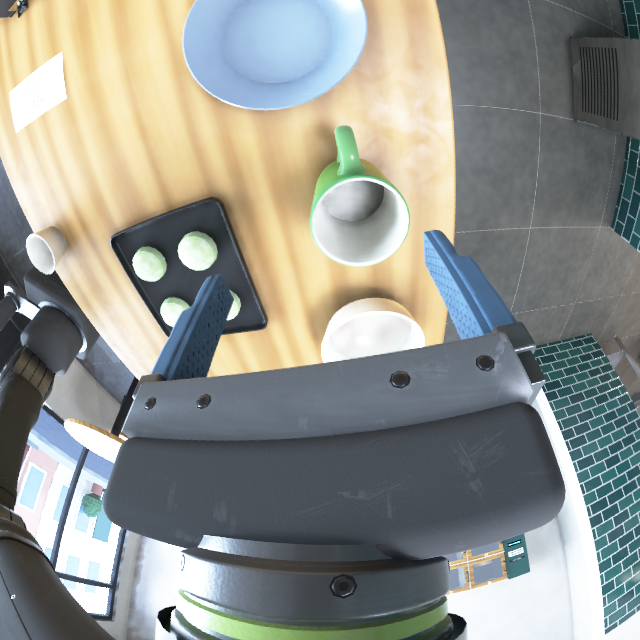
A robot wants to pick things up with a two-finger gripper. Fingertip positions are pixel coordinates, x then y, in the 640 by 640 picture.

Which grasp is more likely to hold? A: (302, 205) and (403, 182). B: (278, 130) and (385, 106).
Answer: A

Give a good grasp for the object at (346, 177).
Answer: [[308, 188], [392, 179]]

